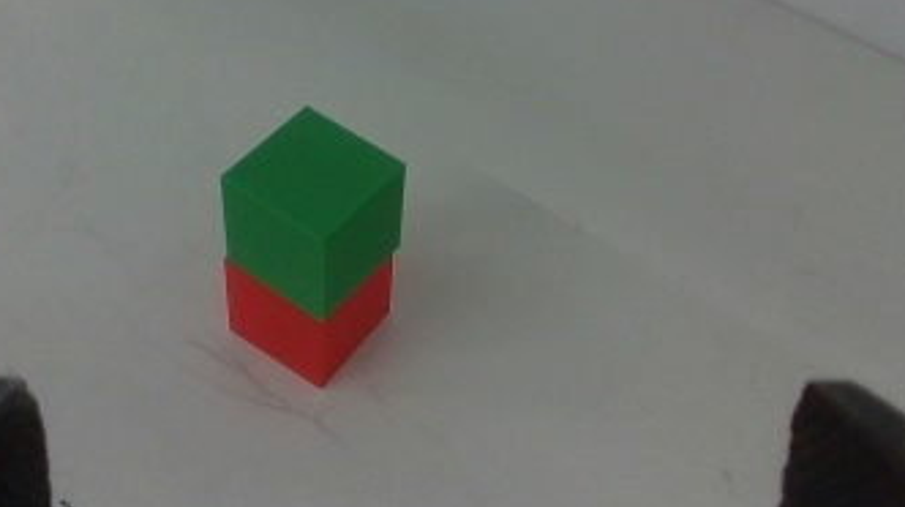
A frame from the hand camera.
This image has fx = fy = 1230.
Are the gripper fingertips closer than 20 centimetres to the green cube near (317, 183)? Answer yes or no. No.
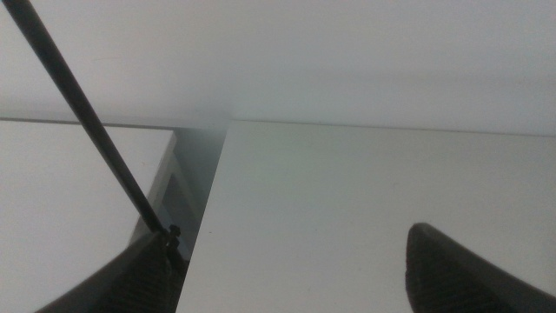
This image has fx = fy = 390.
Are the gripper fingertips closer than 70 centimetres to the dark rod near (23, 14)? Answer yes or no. Yes.
